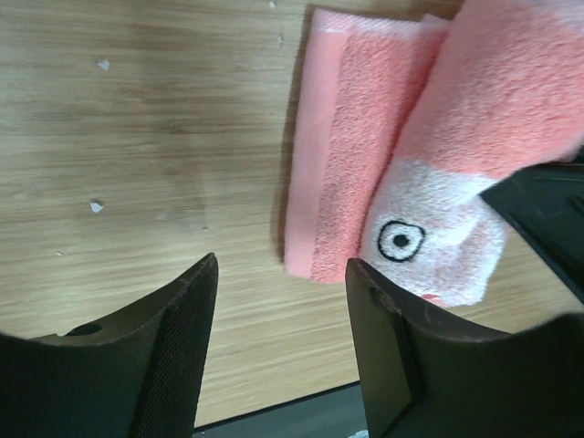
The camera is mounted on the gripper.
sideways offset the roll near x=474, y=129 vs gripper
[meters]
Right: 0.064m
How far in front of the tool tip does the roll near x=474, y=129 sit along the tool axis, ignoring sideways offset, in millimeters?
17mm
